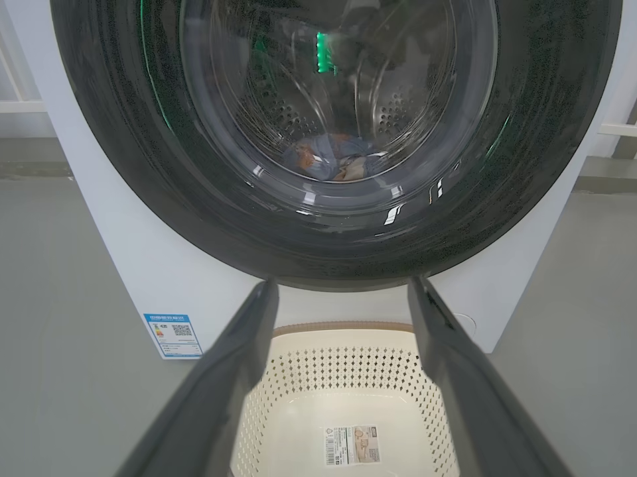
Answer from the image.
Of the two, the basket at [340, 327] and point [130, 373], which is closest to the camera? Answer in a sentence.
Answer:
The basket at [340, 327] and point [130, 373] differ in depth, and the closer of them is the basket at [340, 327].
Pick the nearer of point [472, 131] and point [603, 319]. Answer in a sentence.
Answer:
Between point [472, 131] and point [603, 319], the lens is nearest to point [472, 131].
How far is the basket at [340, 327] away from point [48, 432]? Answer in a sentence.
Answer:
As the crow flies, the basket at [340, 327] to point [48, 432] is 17.3 inches.
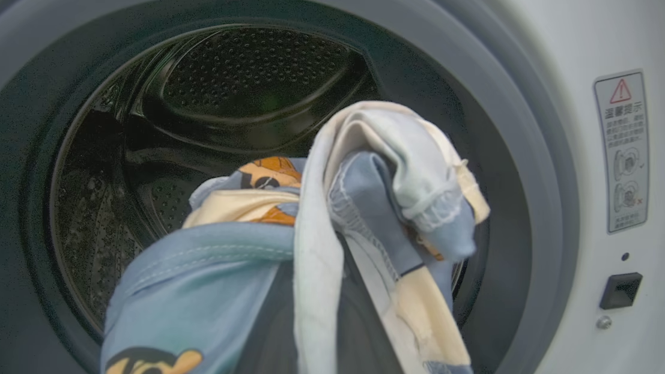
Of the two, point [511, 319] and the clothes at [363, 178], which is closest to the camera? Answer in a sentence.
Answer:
Point [511, 319] and the clothes at [363, 178] differ in depth, and the closer of them is the clothes at [363, 178].
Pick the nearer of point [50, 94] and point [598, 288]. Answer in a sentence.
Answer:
Between point [50, 94] and point [598, 288], the lens is nearest to point [50, 94].
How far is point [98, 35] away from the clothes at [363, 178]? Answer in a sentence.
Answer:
As the crow flies, point [98, 35] to the clothes at [363, 178] is 4.2 inches.
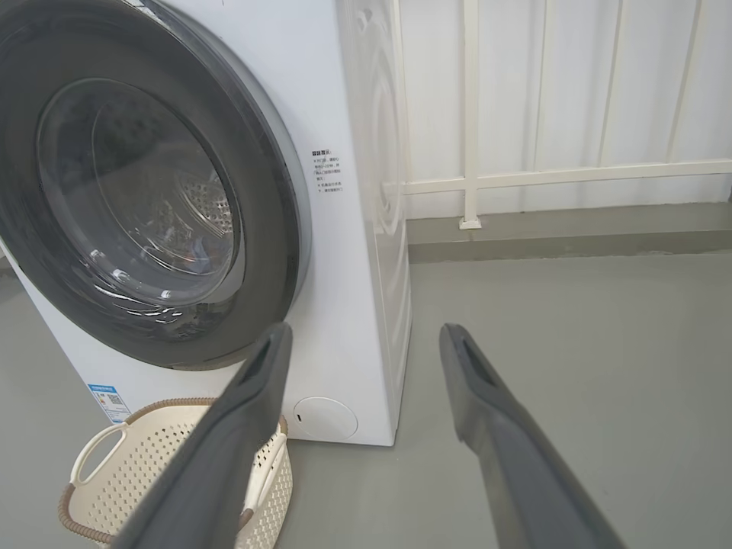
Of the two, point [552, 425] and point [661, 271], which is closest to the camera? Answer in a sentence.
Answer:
Point [552, 425] and point [661, 271] differ in depth, and the closer of them is point [552, 425].
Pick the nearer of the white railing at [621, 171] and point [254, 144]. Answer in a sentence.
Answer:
Between the white railing at [621, 171] and point [254, 144], the lens is nearest to point [254, 144].
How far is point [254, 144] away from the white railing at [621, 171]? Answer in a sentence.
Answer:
As the crow flies, point [254, 144] to the white railing at [621, 171] is 45.5 inches.
